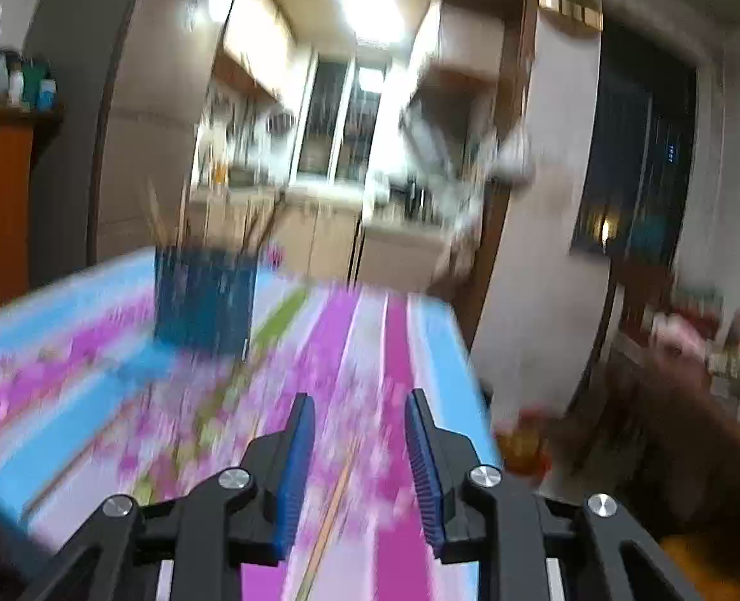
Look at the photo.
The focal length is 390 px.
Which lies at the greater depth: the point at (649, 111) or the holder at (204, 300)? -> the point at (649, 111)
What is the Euclidean distance between the long thin chopstick at (328, 517) and the holder at (204, 300), in cm? -> 30 cm
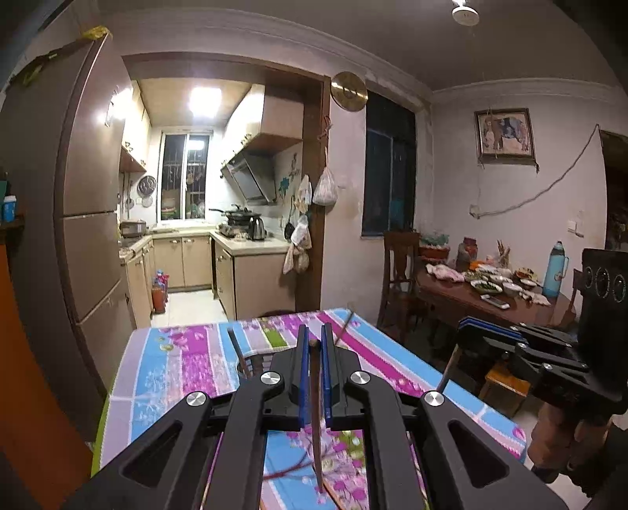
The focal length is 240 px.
Which lies at the greater depth: the table at (165, 377) or the point at (196, 321)? -> the point at (196, 321)
What is the Euclidean distance between the point at (344, 398) and the table at (165, 377), in cm? -> 55 cm
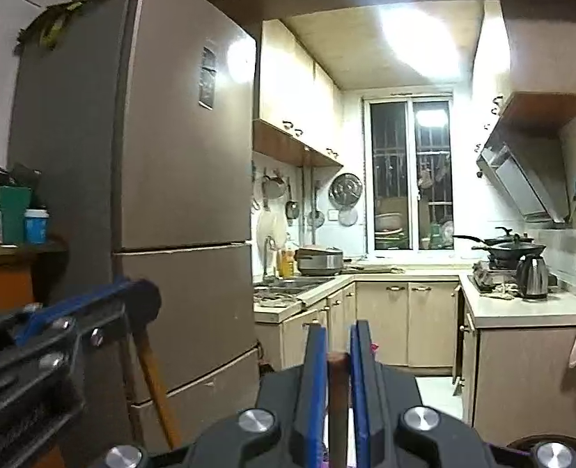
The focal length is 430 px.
Which lies at the greater depth: the point at (104, 181) or the point at (565, 223)? -> the point at (565, 223)
What is the Euclidean distance between the point at (104, 181) and the point at (268, 30), in cm? -> 153 cm
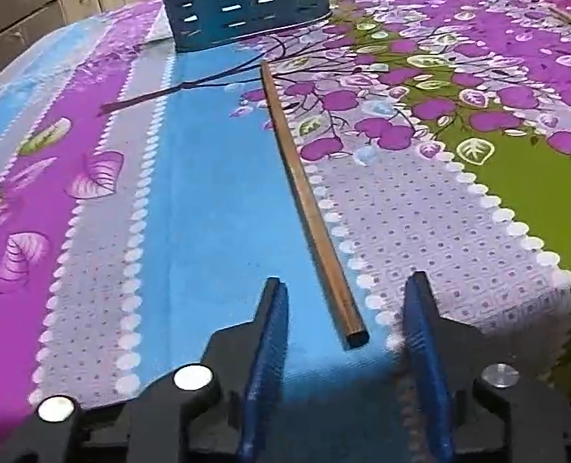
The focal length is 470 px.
Which lies at the greater depth: the point at (353, 186) or the point at (490, 97)? -> the point at (490, 97)
What is the Euclidean distance between the flowered tablecloth at (193, 196) and the brown chopstick at (302, 181), in cm? -> 5 cm
